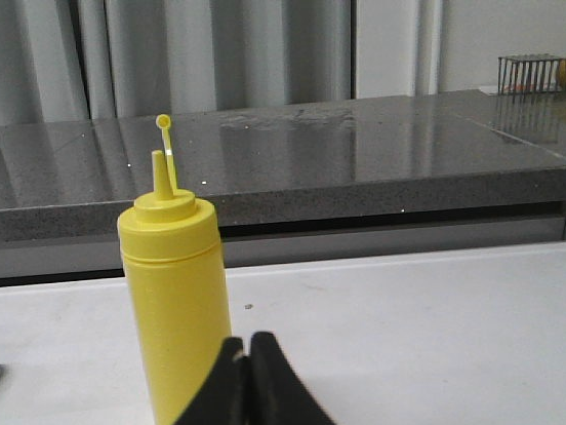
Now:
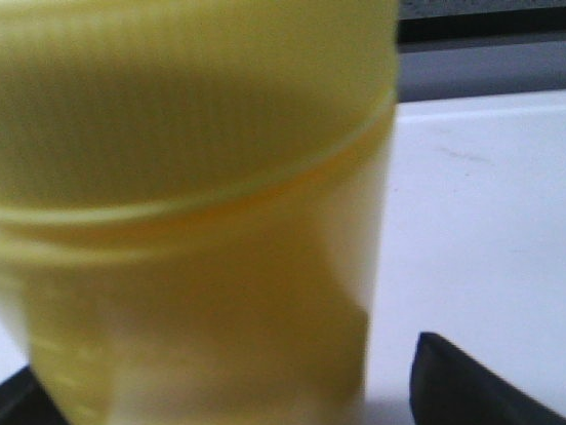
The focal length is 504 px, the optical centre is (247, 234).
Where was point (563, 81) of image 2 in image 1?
[372, 251]
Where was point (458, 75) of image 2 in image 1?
[316, 248]
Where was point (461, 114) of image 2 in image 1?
[317, 268]
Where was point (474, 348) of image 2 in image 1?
[301, 364]
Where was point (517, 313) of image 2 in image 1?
[323, 351]
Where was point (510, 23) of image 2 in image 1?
[337, 222]
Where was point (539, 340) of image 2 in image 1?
[330, 360]
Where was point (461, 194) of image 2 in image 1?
[309, 305]
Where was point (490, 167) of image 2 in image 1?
[326, 293]
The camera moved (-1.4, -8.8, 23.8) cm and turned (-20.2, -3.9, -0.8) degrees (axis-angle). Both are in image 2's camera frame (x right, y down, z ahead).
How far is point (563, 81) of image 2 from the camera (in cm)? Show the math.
Same point in image 1: (372, 251)
Lens distortion: small
Corrected for the turn = (372, 251) rotated by (20.2, 3.9, 0.8) degrees = (418, 68)
Shift in x = 418 - 563 = -145 px
Pixels from centre = 418 - 247 = 171 px
Depth = (focal length * move right - pixels from centre * move ahead) / shift = (504 * (-1.4) - 171 * 23.8) / (-145) = (-705.6 - 4069.8) / (-145) = -4775.4 / (-145) = 32.9 cm
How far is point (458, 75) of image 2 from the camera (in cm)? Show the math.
Same point in image 1: (316, 248)
Lens distortion: small
Corrected for the turn = (316, 248) rotated by (20.2, 3.9, 0.8) degrees = (358, 65)
Shift in x = 358 - 458 = -100 px
Pixels from centre = 358 - 247 = 111 px
Depth = (focal length * move right - pixels from centre * move ahead) / shift = (504 * (-1.4) - 111 * 23.8) / (-100) = (-705.6 - 2641.8) / (-100) = -3347.4 / (-100) = 33.5 cm
